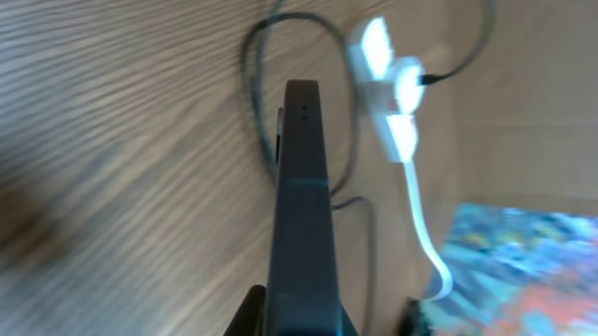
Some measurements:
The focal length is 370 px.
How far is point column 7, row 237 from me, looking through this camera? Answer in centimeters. 16.2
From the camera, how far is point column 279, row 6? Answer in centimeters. 31.8
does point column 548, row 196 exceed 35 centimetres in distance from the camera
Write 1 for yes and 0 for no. 1
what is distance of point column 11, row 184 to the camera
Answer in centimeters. 16.3
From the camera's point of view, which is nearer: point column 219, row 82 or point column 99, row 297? point column 99, row 297
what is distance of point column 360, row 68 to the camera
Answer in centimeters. 43.2
